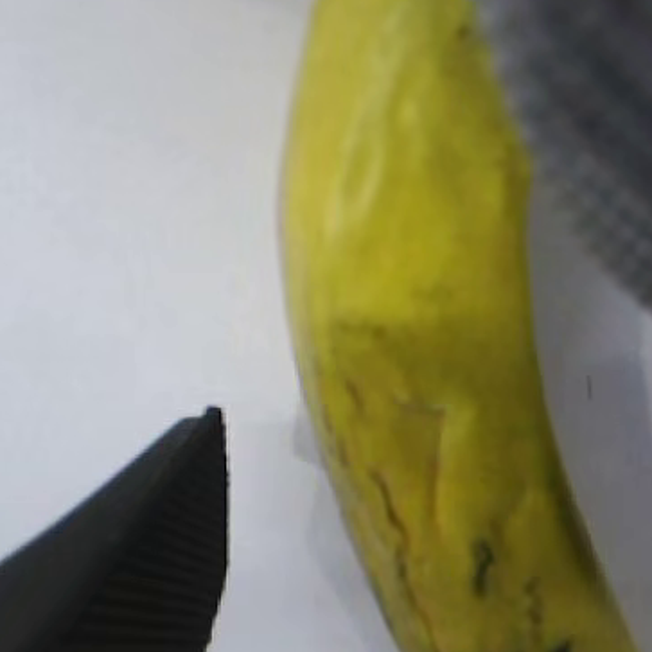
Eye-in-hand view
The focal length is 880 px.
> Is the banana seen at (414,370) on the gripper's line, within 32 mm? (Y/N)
Y
